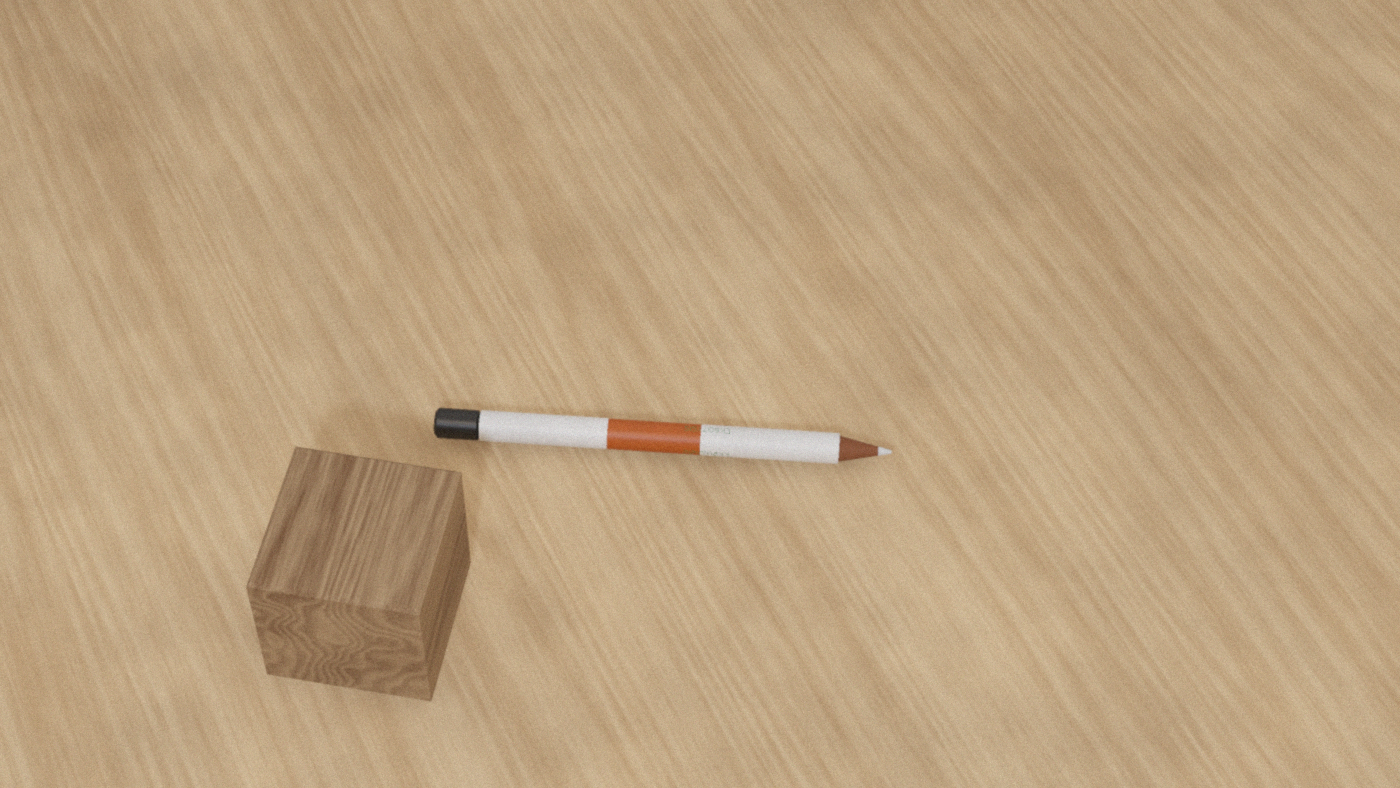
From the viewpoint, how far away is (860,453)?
2.487 ft

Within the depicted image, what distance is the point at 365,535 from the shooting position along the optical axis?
0.68m

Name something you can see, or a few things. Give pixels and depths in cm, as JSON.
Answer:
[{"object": "pen", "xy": [650, 436], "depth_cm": 75.8}]

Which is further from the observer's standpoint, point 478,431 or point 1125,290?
point 1125,290

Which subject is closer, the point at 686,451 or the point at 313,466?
the point at 313,466

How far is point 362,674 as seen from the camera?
70.1 cm

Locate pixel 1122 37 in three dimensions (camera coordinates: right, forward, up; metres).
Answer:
(0.155, 0.883, 0.131)

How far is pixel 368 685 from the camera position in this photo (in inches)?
27.77

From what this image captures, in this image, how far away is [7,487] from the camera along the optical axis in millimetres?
752

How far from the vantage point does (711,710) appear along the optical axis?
2.322 ft

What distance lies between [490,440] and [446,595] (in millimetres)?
73

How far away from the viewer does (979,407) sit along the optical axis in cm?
77.8

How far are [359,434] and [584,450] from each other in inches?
2.83

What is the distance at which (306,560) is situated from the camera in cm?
67.8

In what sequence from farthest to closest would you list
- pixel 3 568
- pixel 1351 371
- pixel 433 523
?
pixel 1351 371
pixel 3 568
pixel 433 523

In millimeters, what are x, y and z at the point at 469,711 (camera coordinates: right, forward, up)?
(-67, 706, -93)

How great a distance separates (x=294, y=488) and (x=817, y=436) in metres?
0.17

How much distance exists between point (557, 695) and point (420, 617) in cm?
5.9
